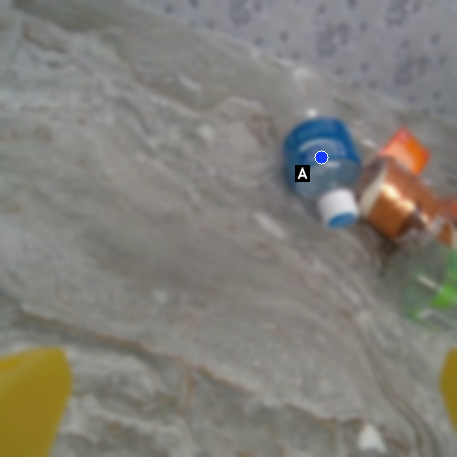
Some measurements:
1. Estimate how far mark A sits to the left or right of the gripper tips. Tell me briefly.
Should be 2.2 in to the right.
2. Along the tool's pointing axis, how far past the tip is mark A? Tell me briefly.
9.3 in more.
